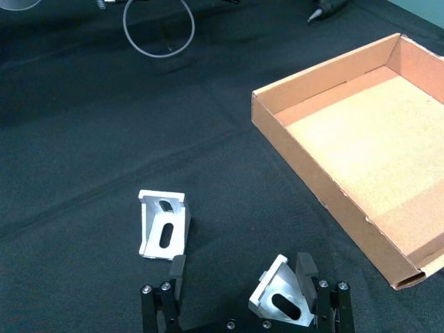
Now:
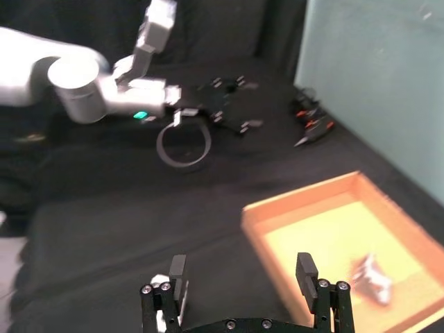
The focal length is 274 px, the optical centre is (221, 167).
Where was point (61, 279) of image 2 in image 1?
[26, 214]
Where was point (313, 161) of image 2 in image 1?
[334, 38]
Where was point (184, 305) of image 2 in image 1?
[189, 224]
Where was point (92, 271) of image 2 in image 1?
[65, 200]
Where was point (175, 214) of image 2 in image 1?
[163, 119]
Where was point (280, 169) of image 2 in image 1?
[292, 52]
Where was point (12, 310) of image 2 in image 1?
out of view
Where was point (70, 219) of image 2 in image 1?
[29, 144]
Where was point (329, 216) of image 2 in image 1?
[363, 97]
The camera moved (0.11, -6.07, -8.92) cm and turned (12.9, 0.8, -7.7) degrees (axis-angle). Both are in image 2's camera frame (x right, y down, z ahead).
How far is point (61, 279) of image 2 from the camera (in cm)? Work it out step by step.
Match in image 1: (26, 214)
Lens distortion: small
Without the rotation = (26, 214) rotated by (-12.9, -0.8, 7.7) degrees = (0, 252)
Disparity in x = 0 - 61 = -61 px
Pixels from centre = 0 - 221 = -221 px
Depth = (focal length * move right - pixels from centre * move ahead) / disparity = (274 * 0.11 - (-221) * (-8.92)) / (-61) = (30.14 - 1971.32) / (-61) = -1941.18 / (-61) = 31.8 cm
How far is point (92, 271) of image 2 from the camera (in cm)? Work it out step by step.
Match in image 1: (65, 200)
Lens distortion: small
Without the rotation = (65, 200) rotated by (-12.9, -0.8, 7.7) degrees = (45, 243)
Disparity in x = 45 - 92 = -47 px
Pixels from centre = 45 - 221 = -176 px
Depth = (focal length * move right - pixels from centre * move ahead) / disparity = (274 * 0.11 - (-176) * (-8.92)) / (-47) = (30.14 - 1569.92) / (-47) = -1539.78 / (-47) = 32.8 cm
